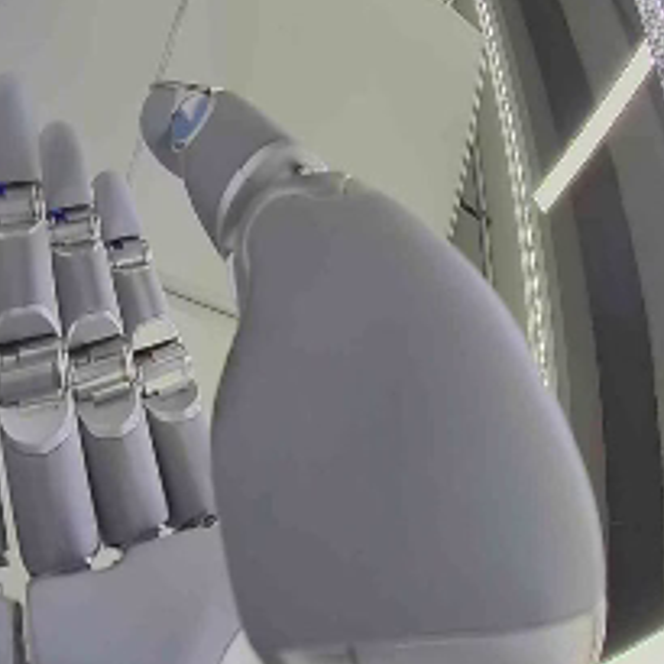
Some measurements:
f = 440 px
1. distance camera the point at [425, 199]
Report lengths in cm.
116.3 cm
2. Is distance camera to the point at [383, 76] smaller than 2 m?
yes
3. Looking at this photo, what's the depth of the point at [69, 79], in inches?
29.0 in
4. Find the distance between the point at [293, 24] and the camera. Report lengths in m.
0.948 m
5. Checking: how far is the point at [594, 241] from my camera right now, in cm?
218.3 cm
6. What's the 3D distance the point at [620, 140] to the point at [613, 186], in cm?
19.6 cm
